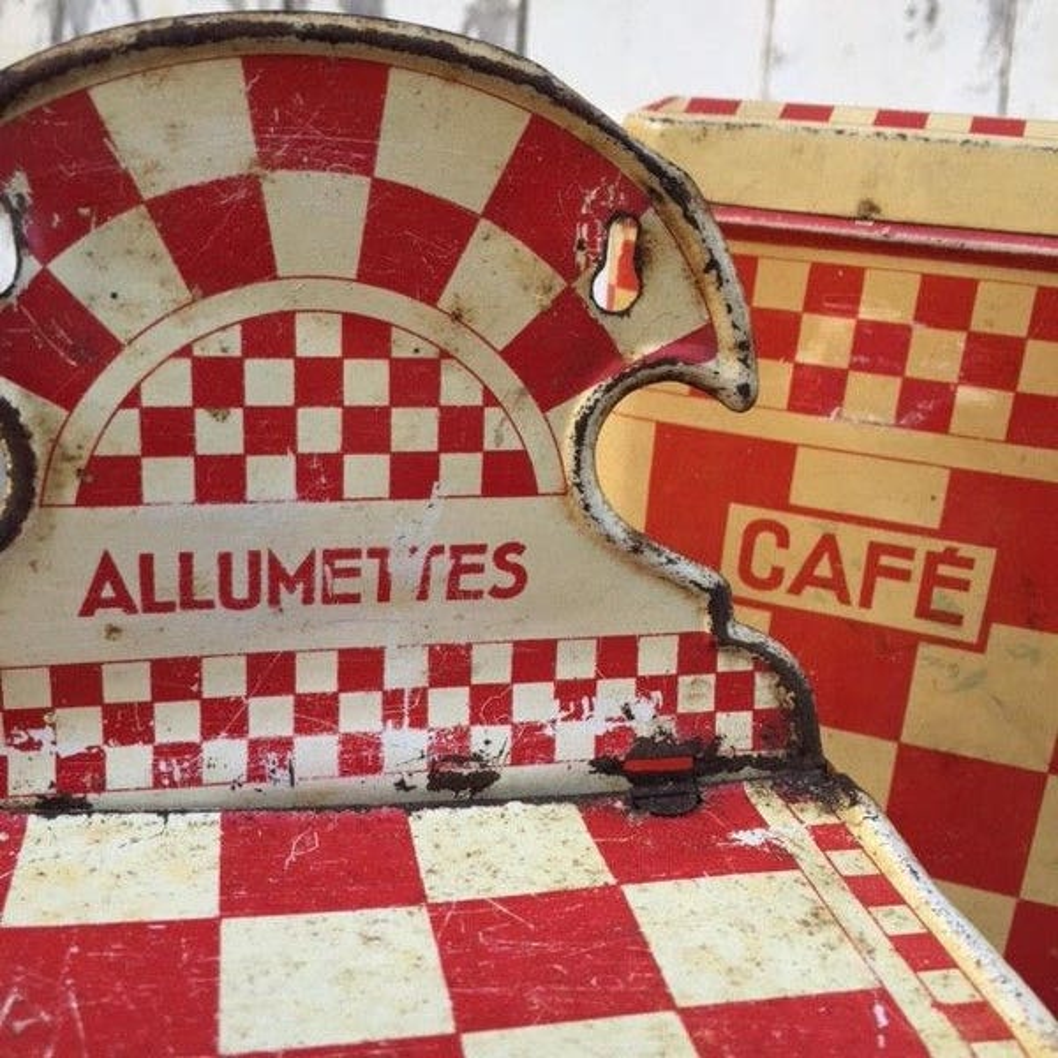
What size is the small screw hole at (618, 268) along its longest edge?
0.4 in
